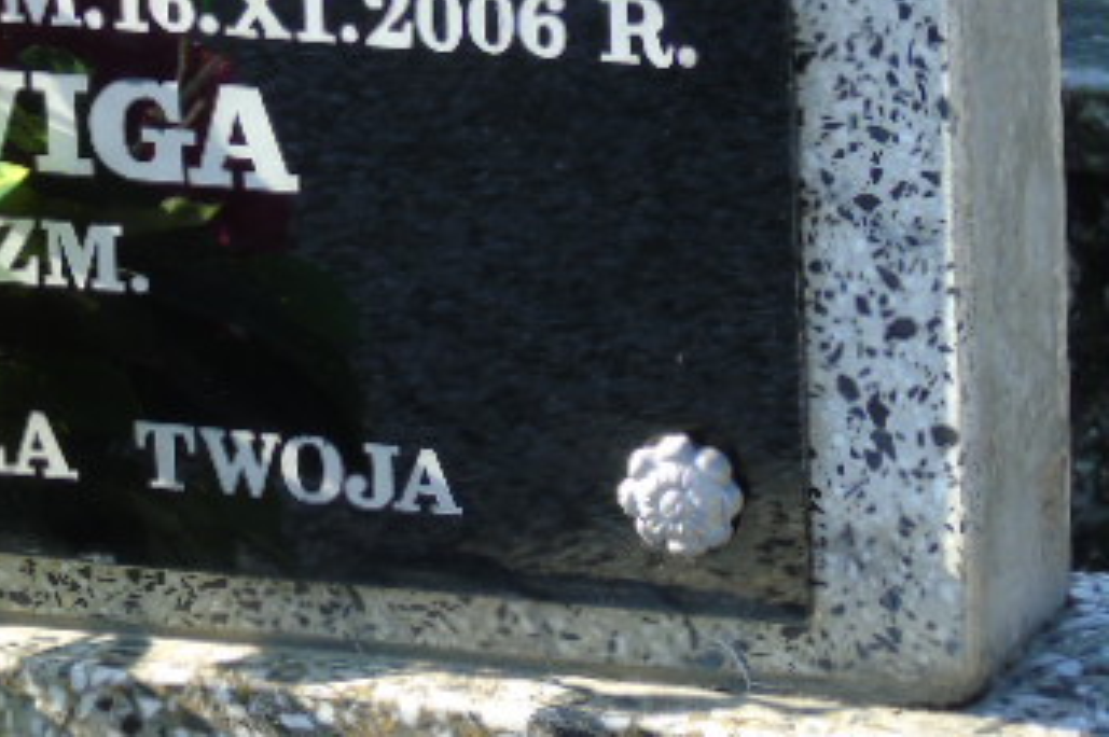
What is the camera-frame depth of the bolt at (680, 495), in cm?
247.7
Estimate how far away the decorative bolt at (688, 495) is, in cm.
247.7
